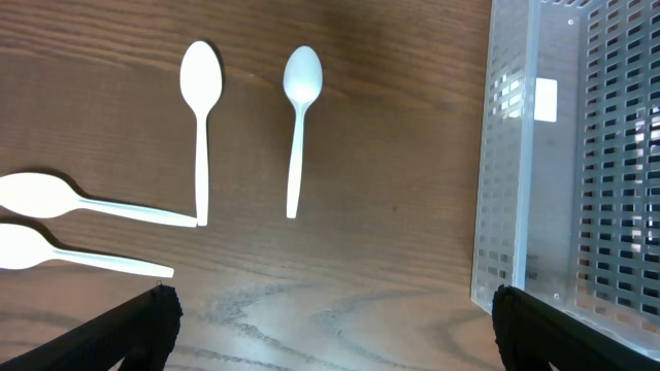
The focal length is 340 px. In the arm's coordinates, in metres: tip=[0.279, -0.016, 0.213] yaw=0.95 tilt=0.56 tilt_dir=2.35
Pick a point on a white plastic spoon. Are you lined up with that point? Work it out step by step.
White plastic spoon: at (26, 248)
Going straight down, the gripper lands at: (306, 243)
Error right in the picture ≈ -0.244 m
Error up in the picture ≈ -0.006 m
Picture right, in the arm's axes = (cos(yaw), sin(yaw)) = (cos(0.95), sin(0.95)) = (0.582, 0.813)
Picture up, in the arm's axes = (-sin(yaw), cos(yaw)) = (-0.813, 0.582)
Move = error right × picture right + error up × picture up = -0.244 × (0.582, 0.813) + (-0.006) × (-0.813, 0.582) = (-0.137, -0.202) m
Target = tip + move = (0.279, -0.016) + (-0.137, -0.202) = (0.142, -0.218) m
Distance to move = √((-0.137)² + (-0.202)²) = 0.244 m
Lined up (within 0.02 m)? 0.244 ≥ 0.02, so no
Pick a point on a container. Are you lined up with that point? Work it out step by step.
Container: at (567, 235)
Going straight down, the gripper lands at: (306, 243)
Error right in the picture ≈ 0.268 m
Error up in the picture ≈ 0.007 m
Picture right, in the arm's axes = (cos(yaw), sin(yaw)) = (cos(0.95), sin(0.95)) = (0.582, 0.813)
Picture up, in the arm's axes = (-sin(yaw), cos(yaw)) = (-0.813, 0.582)
Move = error right × picture right + error up × picture up = 0.268 × (0.582, 0.813) + 0.007 × (-0.813, 0.582) = (0.150, 0.222) m
Target = tip + move = (0.279, -0.016) + (0.150, 0.222) = (0.429, 0.206) m
Distance to move = √(0.150² + 0.222²) = 0.268 m
Lined up (within 0.02 m)? 0.268 ≥ 0.02, so no
